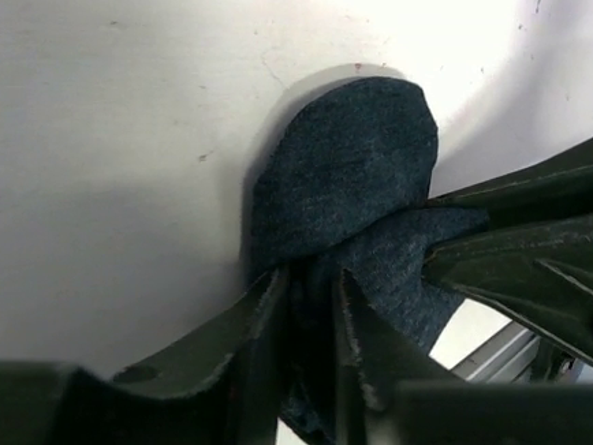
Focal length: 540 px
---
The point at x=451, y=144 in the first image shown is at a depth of 205 millimeters.
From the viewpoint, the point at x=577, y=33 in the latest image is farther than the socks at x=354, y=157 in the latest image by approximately 109 millimeters.
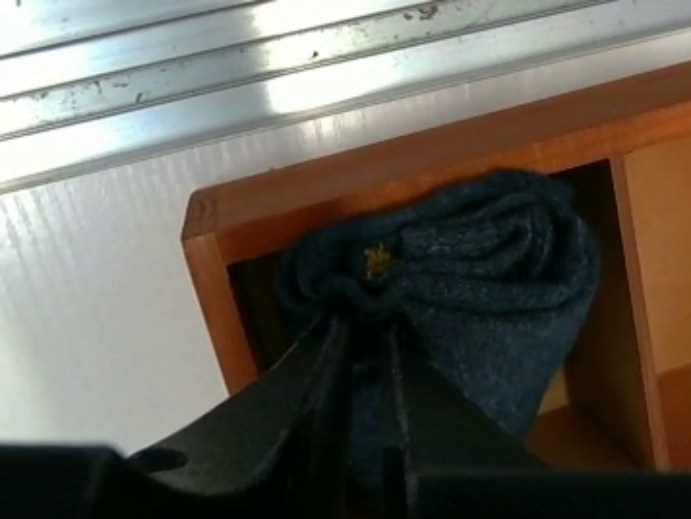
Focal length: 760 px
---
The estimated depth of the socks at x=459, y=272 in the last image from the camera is 146 millimeters.
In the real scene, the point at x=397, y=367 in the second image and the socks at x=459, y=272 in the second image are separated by 41 millimeters, point to point.
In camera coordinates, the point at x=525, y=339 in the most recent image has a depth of 148 millimeters.
